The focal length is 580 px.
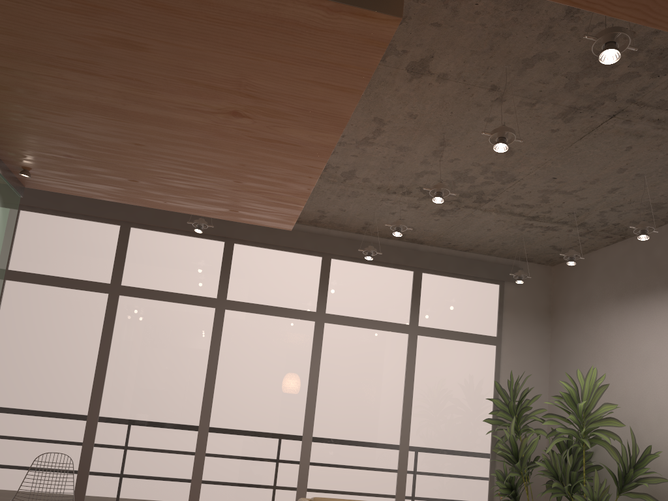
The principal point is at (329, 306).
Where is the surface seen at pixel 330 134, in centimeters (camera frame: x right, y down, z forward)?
(0, -70, 233)

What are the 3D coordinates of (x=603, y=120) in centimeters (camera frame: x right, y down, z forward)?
(164, -112, 346)

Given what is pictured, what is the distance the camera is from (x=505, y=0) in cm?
257

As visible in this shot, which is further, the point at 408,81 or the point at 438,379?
the point at 438,379

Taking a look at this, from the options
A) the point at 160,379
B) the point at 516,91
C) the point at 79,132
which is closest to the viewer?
the point at 79,132

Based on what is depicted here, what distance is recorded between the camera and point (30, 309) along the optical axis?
5389 mm

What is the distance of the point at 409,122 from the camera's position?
3.73 m

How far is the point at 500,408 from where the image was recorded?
572cm

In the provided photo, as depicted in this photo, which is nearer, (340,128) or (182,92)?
(182,92)

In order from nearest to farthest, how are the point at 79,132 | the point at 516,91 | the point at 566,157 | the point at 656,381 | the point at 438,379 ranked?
the point at 79,132 < the point at 516,91 < the point at 566,157 < the point at 656,381 < the point at 438,379

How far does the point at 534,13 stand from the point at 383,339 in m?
3.85

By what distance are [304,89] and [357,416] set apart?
432 cm

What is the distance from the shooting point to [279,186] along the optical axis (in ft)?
9.69

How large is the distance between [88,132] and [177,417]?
3.51 metres

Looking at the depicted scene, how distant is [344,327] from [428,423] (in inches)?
52.3

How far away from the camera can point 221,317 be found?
5.74 metres

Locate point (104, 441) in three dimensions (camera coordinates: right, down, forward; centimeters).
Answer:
(-210, 125, 535)

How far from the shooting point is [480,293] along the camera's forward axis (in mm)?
6382

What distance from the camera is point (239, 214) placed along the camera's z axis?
11.4 ft

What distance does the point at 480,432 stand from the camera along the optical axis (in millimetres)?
6141

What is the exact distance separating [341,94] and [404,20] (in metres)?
1.02

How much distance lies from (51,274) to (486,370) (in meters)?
4.53

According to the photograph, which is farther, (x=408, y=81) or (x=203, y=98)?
(x=408, y=81)
